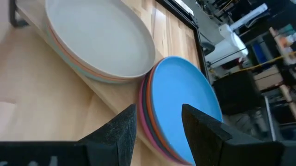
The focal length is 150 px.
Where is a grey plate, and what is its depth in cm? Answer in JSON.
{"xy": [100, 37], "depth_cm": 25.7}
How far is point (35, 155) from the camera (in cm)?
3.5
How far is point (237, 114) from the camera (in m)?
2.158
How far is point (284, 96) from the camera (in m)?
2.068
